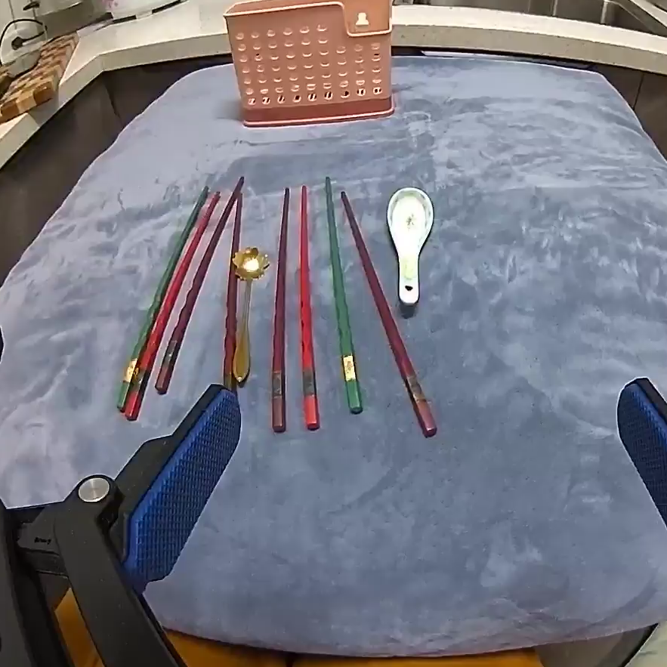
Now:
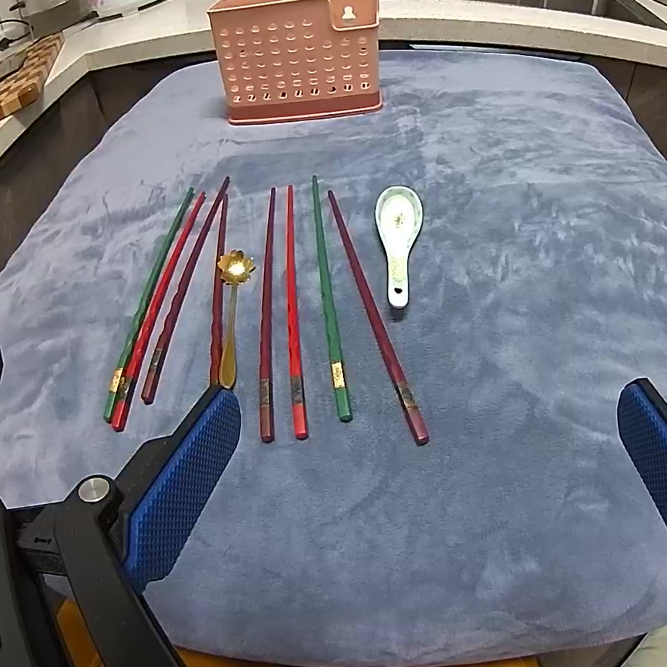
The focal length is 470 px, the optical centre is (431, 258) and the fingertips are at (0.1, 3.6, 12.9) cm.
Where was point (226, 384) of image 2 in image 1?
[239, 376]
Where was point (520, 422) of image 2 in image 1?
[525, 417]
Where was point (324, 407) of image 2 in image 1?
[335, 399]
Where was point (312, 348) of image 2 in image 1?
[324, 342]
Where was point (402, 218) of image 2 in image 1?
[414, 219]
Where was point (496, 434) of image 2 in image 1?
[502, 428]
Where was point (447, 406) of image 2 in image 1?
[455, 399]
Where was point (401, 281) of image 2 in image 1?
[411, 279]
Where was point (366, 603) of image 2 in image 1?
[372, 589]
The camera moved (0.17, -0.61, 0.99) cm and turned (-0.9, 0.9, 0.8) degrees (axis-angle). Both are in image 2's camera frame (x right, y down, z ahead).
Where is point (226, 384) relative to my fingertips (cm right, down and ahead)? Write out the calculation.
Match in image 1: (239, 376)
Lens distortion: too large to triangulate
Depth by eye ≈ 26.7 cm
Right of the camera ≈ -12.9 cm
Down from the camera ≈ 7.9 cm
From the fingertips = (right, down, depth) - fingertips = (-12.9, 7.9, 26.7) - (0.1, 3.6, 12.9) = (-13.0, 4.3, 13.8) cm
Between the fingers? no
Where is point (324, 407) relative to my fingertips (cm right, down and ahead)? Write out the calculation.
Match in image 1: (335, 399)
Lens distortion: too large to triangulate
Depth by eye ≈ 26.9 cm
Right of the camera ≈ -6.5 cm
Down from the camera ≈ 9.0 cm
From the fingertips = (right, down, depth) - fingertips = (-6.5, 9.0, 26.9) - (0.1, 3.6, 12.9) = (-6.6, 5.4, 14.0) cm
Between the fingers? no
